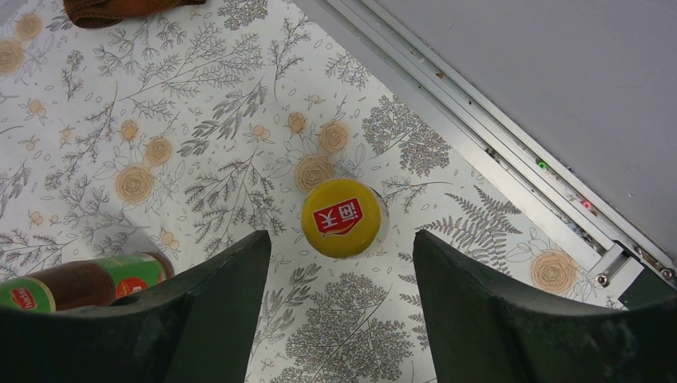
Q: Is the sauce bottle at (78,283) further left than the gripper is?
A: Yep
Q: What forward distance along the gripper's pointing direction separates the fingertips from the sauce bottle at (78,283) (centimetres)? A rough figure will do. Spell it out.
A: Two centimetres
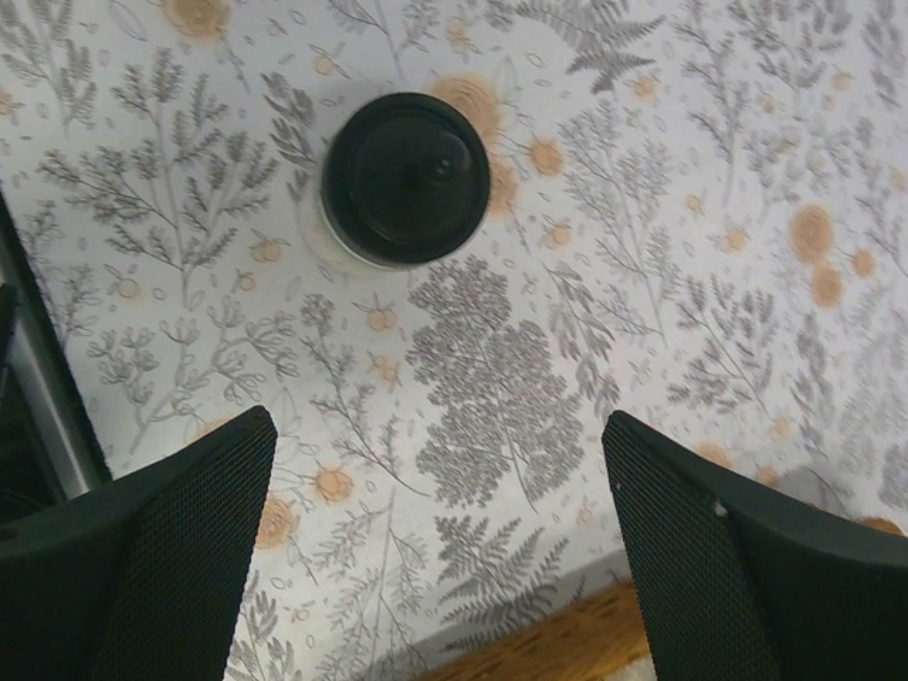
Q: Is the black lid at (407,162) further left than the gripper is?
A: Yep
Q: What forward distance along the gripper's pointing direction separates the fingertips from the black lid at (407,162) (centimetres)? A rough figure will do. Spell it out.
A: Eleven centimetres
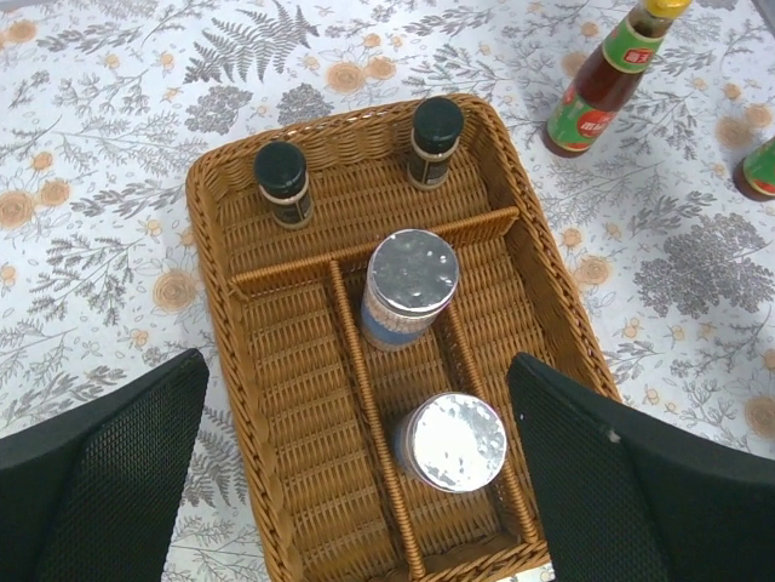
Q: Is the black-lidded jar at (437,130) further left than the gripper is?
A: Nope
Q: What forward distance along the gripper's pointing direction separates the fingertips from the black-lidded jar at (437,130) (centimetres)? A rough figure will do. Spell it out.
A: Twenty-eight centimetres
